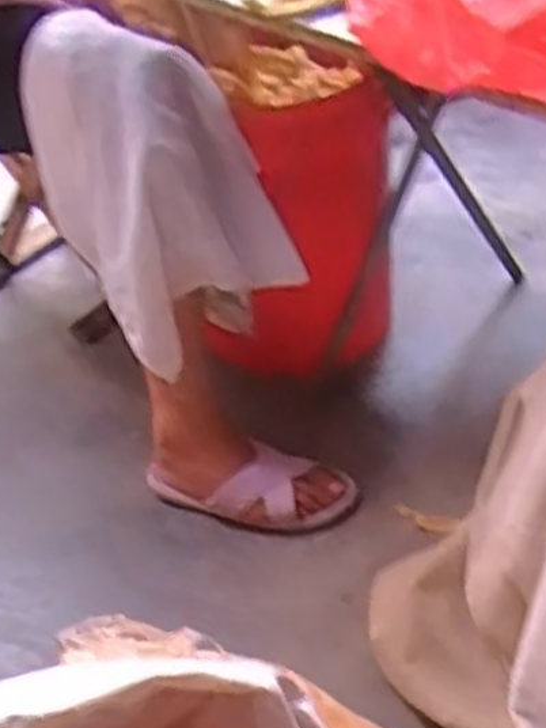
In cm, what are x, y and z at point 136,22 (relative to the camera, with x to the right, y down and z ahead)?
(-13.3, -33.5, 107.4)

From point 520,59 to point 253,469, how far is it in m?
0.530

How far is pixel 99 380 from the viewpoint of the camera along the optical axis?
1.270 meters

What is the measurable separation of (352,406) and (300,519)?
0.234 metres

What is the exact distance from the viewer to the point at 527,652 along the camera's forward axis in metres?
0.690

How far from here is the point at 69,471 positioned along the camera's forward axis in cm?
119.2

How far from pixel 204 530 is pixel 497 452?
355 mm

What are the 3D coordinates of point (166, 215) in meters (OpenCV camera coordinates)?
(-0.100, -0.140, 1.011)

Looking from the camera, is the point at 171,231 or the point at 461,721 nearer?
the point at 461,721

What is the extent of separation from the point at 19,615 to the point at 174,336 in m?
0.316

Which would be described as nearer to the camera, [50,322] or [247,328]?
[247,328]

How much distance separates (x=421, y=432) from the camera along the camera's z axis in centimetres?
118.7

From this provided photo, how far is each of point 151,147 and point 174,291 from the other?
147mm

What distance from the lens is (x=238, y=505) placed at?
41.74 inches

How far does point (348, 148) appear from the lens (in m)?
1.146

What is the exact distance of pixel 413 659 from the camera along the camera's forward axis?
83.8cm

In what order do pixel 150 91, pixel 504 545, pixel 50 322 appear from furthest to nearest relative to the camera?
pixel 50 322 → pixel 150 91 → pixel 504 545

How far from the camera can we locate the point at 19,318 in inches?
55.85

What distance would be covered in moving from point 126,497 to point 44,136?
15.42 inches

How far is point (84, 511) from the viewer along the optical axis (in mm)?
1107

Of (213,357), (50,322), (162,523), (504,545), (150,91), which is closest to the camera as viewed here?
(504,545)

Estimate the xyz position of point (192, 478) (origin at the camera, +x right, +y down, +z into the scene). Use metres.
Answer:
(-0.087, 0.124, 1.096)

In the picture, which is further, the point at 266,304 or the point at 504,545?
the point at 266,304
